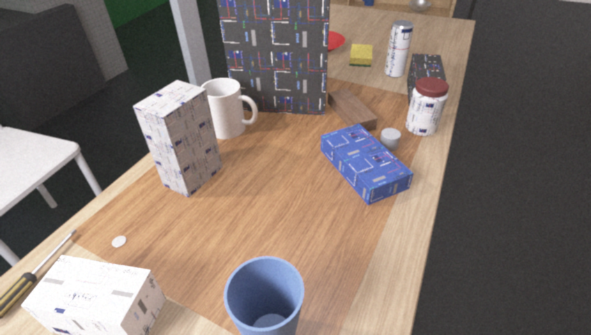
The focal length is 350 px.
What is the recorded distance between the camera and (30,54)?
2.08 metres

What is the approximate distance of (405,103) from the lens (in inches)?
32.50

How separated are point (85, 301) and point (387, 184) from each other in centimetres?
44.7

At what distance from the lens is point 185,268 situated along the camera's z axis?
505mm

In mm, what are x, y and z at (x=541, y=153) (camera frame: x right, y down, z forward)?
(1369, -80, 1937)

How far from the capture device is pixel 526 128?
2.12 meters

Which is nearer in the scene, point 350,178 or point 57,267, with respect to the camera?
point 57,267

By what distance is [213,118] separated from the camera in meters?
0.70

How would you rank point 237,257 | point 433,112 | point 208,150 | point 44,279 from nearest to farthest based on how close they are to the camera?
point 44,279 < point 237,257 < point 208,150 < point 433,112

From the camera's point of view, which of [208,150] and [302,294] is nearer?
[302,294]

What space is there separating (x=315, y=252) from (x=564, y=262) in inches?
55.95

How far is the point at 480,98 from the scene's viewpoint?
2.38m

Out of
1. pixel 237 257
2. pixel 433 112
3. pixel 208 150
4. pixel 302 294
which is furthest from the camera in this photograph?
pixel 433 112

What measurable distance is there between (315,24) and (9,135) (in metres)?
1.39

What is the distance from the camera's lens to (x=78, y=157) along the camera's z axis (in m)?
1.34

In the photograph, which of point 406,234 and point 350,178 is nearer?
point 406,234

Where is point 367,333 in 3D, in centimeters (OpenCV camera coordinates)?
(9.0, 20.6, 43.1)

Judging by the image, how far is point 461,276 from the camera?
1.38 metres

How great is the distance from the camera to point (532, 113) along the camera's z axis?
2231mm

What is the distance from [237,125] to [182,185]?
192 mm

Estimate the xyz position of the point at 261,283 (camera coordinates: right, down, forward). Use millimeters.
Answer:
(-40, 137, 410)

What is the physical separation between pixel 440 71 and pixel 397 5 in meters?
1.83

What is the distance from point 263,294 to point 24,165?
124.6 centimetres
